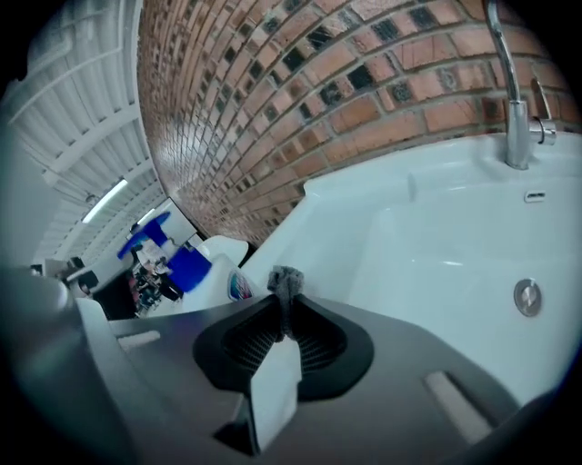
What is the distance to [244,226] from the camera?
1.018 m

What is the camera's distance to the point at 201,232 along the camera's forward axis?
2.641 m

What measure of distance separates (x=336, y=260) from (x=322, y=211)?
0.495 ft

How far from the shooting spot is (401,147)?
0.213m

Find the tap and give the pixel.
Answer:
(514, 100)

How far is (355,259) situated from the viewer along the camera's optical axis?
0.614 feet

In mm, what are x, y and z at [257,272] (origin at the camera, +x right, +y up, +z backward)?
(-59, -85, -249)

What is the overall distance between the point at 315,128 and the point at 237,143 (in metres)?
0.324

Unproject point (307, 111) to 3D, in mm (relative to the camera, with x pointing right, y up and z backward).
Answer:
(45, 279, -268)

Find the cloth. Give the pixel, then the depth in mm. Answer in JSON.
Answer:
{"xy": [286, 279], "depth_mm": 113}

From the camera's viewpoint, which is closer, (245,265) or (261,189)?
(245,265)

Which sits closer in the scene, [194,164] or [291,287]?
[291,287]

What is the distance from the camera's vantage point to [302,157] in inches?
14.63

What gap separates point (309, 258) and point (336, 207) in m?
0.141

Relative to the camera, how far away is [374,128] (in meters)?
0.221

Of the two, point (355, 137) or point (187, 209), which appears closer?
point (355, 137)

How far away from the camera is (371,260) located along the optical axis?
0.575 feet

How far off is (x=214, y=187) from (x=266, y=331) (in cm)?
99.1

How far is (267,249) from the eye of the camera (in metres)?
0.286
